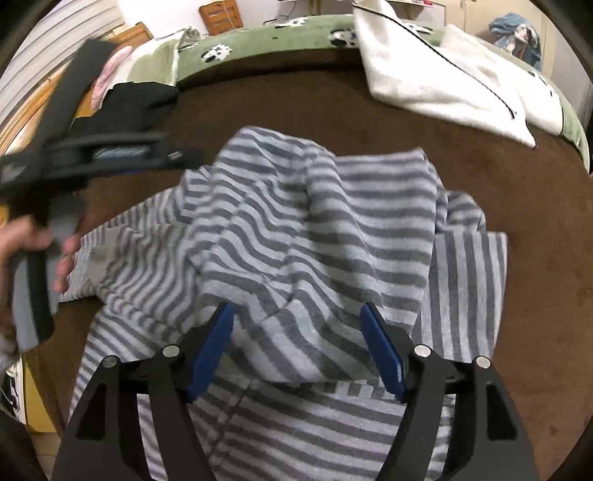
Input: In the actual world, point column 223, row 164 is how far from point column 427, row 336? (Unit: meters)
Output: The distance is about 0.260 m.
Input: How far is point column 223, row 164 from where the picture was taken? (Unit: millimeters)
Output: Maybe 235 mm.
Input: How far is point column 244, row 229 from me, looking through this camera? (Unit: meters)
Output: That's 0.204 m.
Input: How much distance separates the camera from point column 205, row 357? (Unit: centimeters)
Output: The depth is 7.7 cm.
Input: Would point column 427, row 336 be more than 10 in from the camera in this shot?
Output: no
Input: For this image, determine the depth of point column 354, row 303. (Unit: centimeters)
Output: It's roughly 16.0 cm from the lens.
